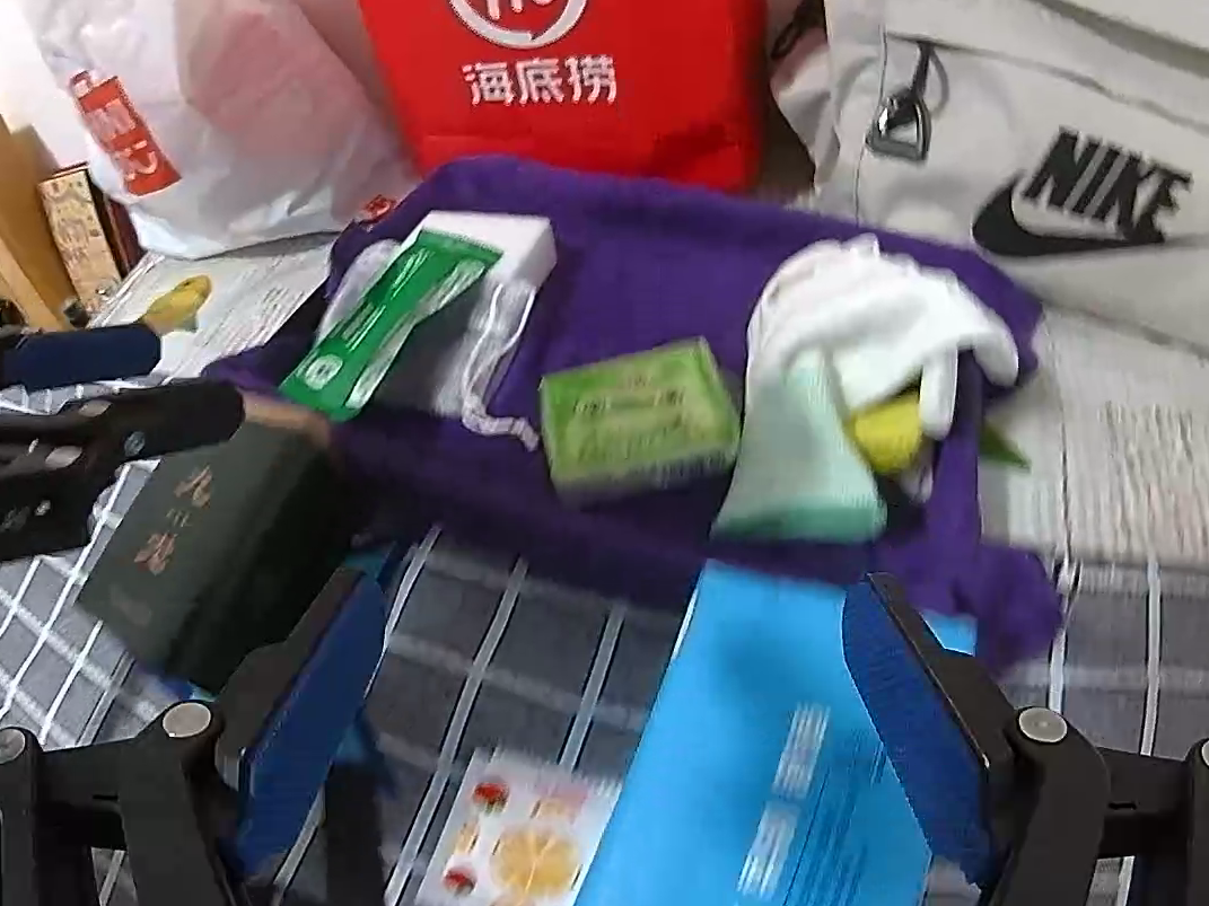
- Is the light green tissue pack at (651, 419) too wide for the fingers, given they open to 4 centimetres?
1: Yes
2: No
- 1
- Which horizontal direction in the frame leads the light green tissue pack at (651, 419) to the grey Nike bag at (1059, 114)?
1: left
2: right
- 2
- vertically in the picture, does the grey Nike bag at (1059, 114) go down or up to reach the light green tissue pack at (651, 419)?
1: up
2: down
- 2
